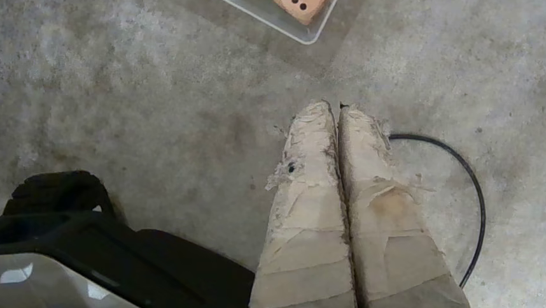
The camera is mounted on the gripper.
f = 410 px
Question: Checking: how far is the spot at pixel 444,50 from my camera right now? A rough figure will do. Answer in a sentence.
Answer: From the lens, the spot at pixel 444,50 is about 47 cm away.

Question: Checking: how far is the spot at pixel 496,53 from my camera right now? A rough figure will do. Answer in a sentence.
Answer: From the lens, the spot at pixel 496,53 is about 46 cm away.

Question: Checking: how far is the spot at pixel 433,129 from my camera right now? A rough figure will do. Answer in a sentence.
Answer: From the lens, the spot at pixel 433,129 is about 49 cm away.

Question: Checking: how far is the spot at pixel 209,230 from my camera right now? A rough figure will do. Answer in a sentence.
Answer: From the lens, the spot at pixel 209,230 is about 56 cm away.

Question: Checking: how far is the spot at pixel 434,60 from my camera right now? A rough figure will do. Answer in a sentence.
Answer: From the lens, the spot at pixel 434,60 is about 47 cm away.

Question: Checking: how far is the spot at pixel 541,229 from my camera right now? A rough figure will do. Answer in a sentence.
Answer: From the lens, the spot at pixel 541,229 is about 51 cm away.

